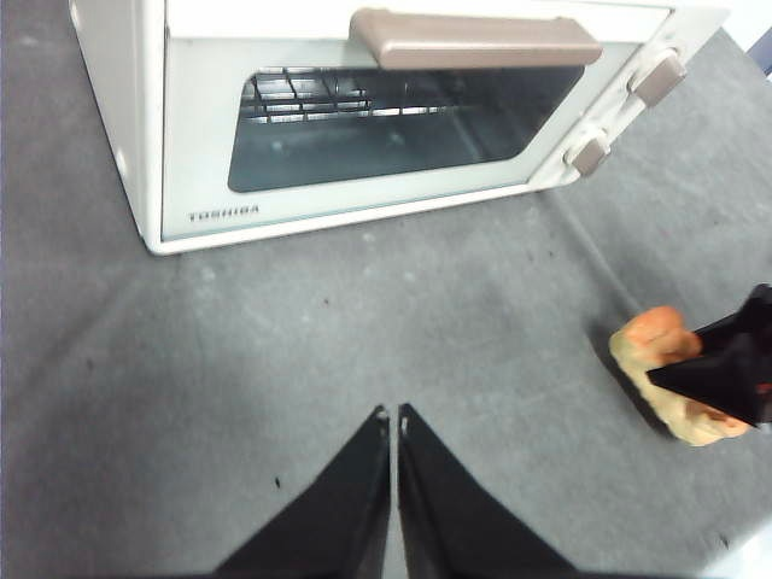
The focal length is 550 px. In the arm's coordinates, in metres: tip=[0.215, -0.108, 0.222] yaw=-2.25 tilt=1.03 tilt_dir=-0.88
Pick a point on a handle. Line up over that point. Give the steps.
Handle: at (403, 41)
Where the gripper would land: (277, 561)
Offset right in the picture ≈ 0.004 m
Offset up in the picture ≈ 0.159 m
Picture right, in the arm's axes = (cos(yaw), sin(yaw)) = (cos(-2.25), sin(-2.25)) = (-0.628, -0.778)
Picture up, in the arm's axes = (-sin(yaw), cos(yaw)) = (0.778, -0.628)
Move = offset right · picture right + offset up · picture up = 0.004 · (-0.628, -0.778) + 0.159 · (0.778, -0.628) = (0.121, -0.103) m
Target = tip + move = (0.215, -0.108) + (0.121, -0.103) = (0.336, -0.211) m
Distance to move = √(0.121² + (-0.103)²) = 0.159 m
Lined up before moving (within 0.02 m)? 0.159 ≥ 0.02, so no
